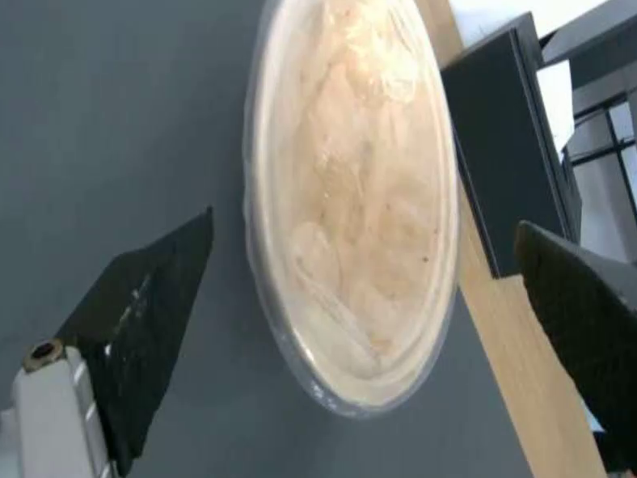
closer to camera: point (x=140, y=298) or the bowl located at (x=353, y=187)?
point (x=140, y=298)

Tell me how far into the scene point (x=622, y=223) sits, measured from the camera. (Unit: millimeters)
~2363 millimeters

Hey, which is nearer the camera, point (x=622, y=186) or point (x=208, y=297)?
point (x=208, y=297)

